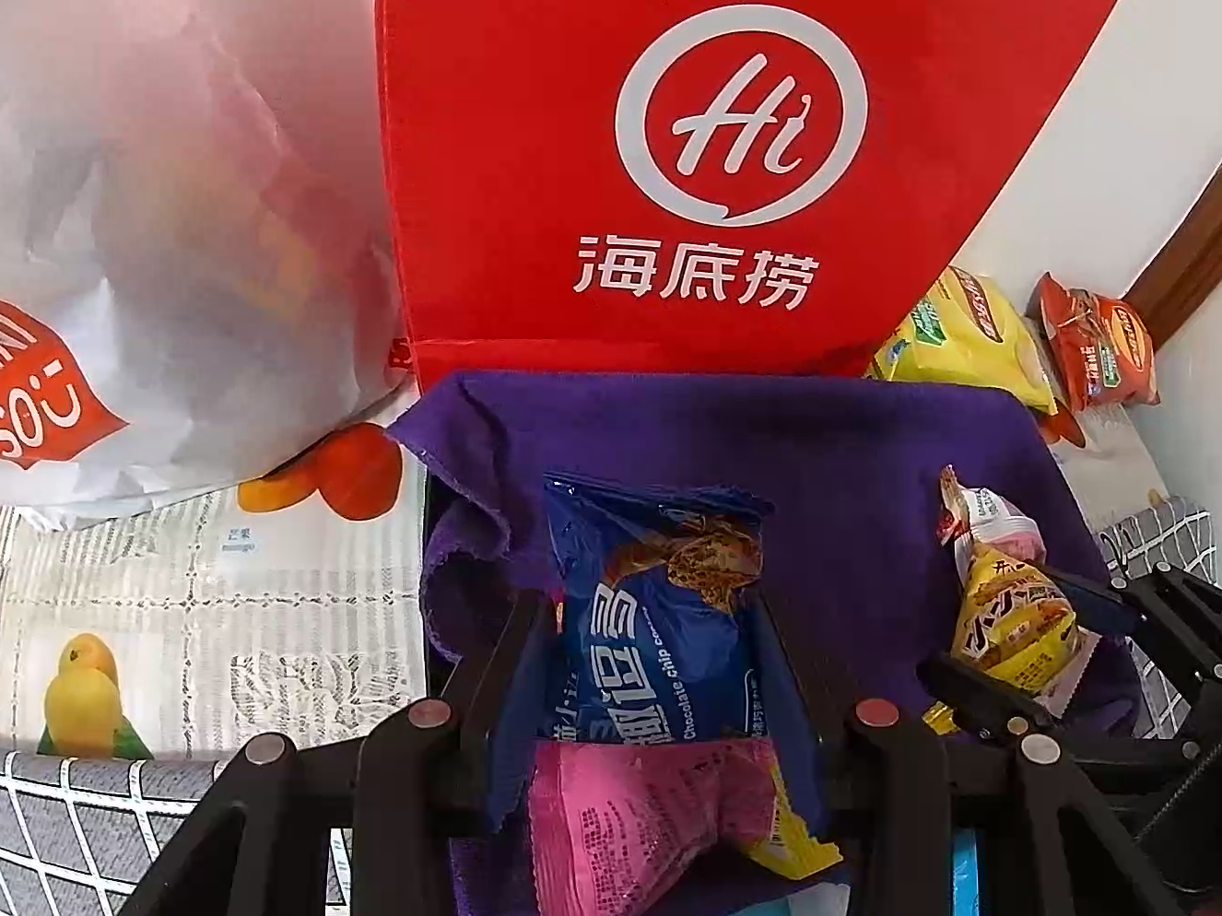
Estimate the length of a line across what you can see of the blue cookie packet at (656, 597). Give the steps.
True span ~ 5.4 cm
Edges: (651, 745), (661, 489)
Span in pixels = sqrt((661 - 651)**2 + (745 - 489)**2) = 256 px
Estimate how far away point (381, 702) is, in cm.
18.0
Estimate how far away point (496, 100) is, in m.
0.13
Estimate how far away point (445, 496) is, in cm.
20.1
